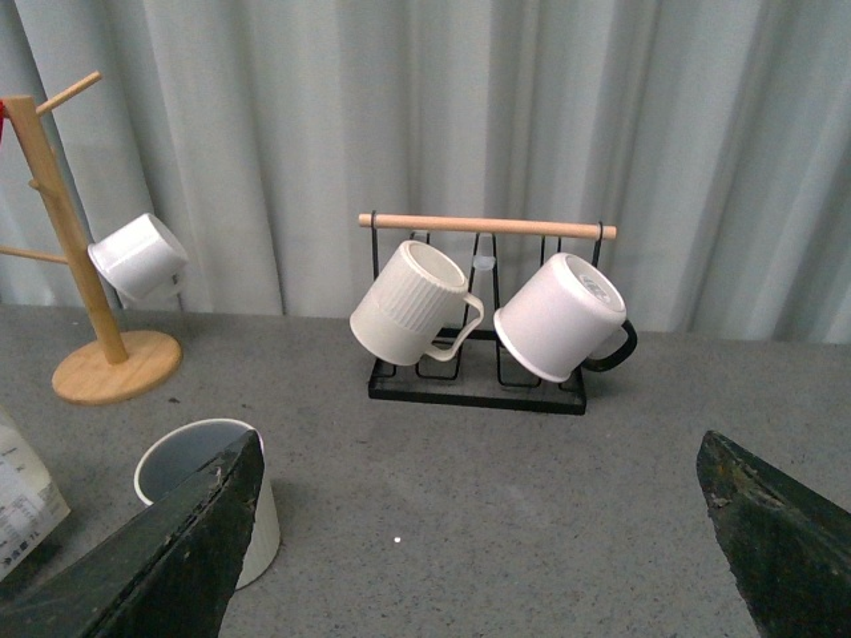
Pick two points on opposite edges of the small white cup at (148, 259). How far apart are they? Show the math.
Physical size ≈ 7.6 cm
Endpoints: (111, 282), (178, 242)
Apparent size = √((178 − 111)² + (282 − 242)²) = 78 px
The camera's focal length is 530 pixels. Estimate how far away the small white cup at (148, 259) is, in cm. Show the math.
Depth = focal length × physical size / apparent size = 530 × 7.6 / 78 = 51.6 cm
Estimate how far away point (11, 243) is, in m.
0.679
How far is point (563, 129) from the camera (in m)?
0.588
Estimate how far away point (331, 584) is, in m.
0.379
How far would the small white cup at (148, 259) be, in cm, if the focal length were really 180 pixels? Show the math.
Depth = focal length × physical size / apparent size = 180 × 7.6 / 78 = 17.5 cm
